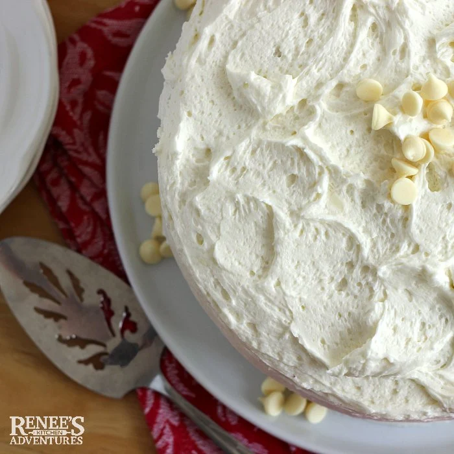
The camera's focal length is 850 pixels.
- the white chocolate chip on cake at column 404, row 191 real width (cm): 1.1
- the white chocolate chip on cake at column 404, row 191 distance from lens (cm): 34.1
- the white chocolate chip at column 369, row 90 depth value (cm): 34.5
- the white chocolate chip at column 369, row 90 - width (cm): 1.1
